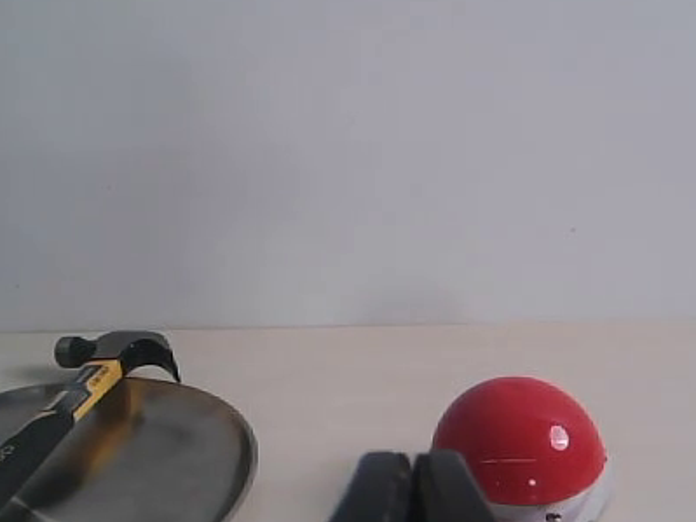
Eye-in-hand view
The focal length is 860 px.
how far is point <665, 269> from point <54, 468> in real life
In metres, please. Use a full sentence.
The distance separating point <54, 468> and point <665, 269> is roughly 0.473 metres.
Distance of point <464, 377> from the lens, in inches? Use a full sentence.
From where the picture was taken, point <464, 377> is about 24.8 inches away.
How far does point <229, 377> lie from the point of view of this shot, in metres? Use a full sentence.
Relative to the camera, point <229, 377> sits at a depth of 0.658 metres.
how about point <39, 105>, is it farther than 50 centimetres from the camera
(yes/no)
Yes.
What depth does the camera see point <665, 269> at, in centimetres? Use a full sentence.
Point <665, 269> lies at roughly 68.2 centimetres from the camera.
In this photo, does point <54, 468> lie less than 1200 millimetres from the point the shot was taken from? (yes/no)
Yes.
